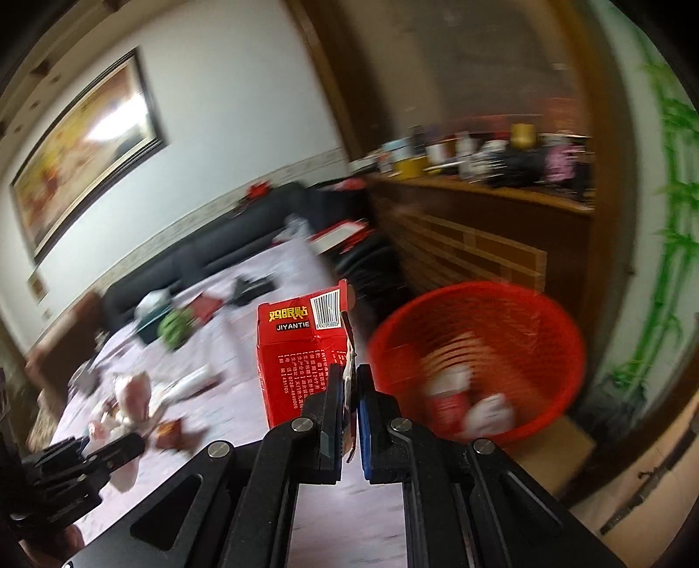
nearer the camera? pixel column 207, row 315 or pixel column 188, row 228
pixel column 207, row 315
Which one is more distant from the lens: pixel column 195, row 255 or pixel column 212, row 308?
pixel column 195, row 255
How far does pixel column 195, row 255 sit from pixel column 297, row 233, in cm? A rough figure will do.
68 cm
